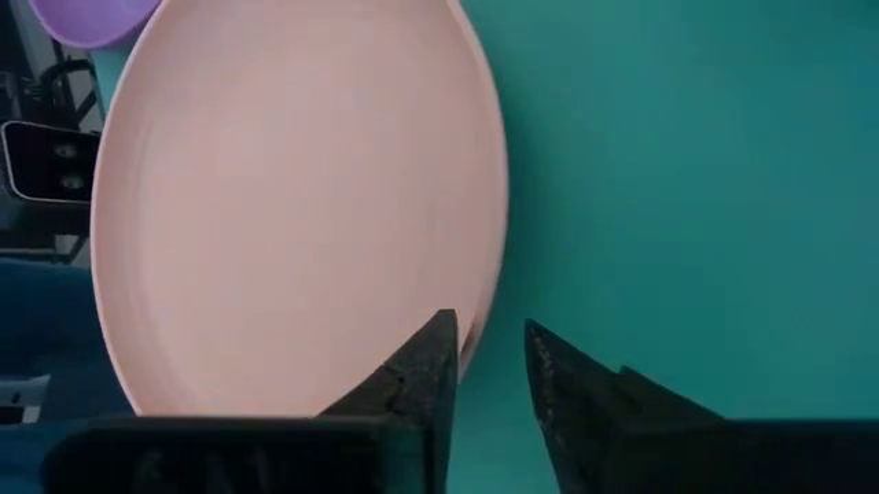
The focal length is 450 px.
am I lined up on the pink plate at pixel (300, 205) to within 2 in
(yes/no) no
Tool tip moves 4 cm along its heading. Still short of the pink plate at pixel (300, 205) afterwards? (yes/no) yes
